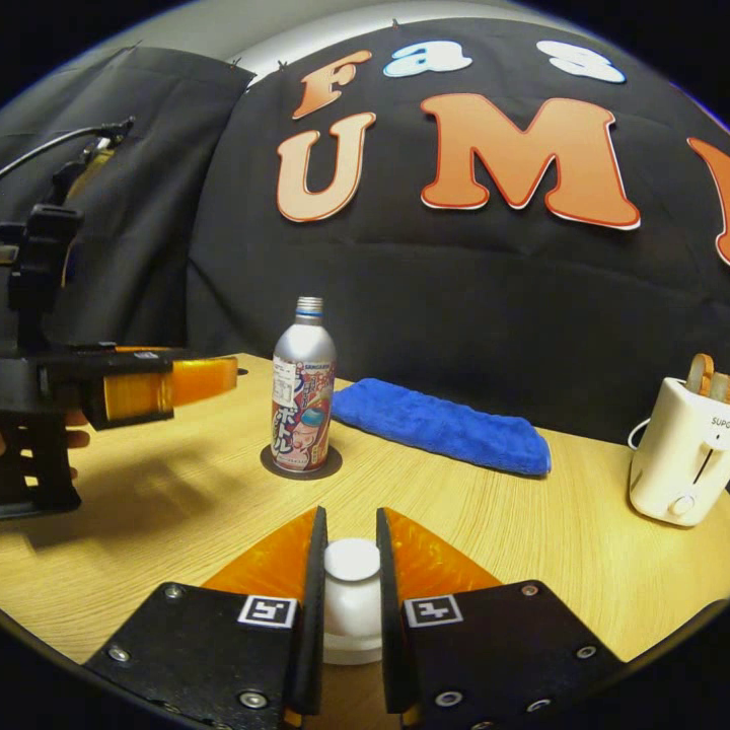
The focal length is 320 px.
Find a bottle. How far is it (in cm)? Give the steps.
Position in the image: (303, 387)
Opposite edges: (273, 384), (333, 386)
Span in pixels = sqrt((333 - 273)**2 + (386 - 384)**2) = 60 px
Actual span ~ 5.7 cm
Depth = focal length * actual span / span in pixels = 320 * 5.7 / 60 = 30.4 cm
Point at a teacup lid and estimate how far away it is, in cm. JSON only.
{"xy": [353, 559], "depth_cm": 10.8}
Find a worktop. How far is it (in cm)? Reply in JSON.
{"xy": [559, 548], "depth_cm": 20.4}
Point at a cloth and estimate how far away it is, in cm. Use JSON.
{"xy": [442, 424], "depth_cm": 44.3}
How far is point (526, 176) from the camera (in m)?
0.354
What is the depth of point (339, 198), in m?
0.570
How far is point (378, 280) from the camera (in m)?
0.569
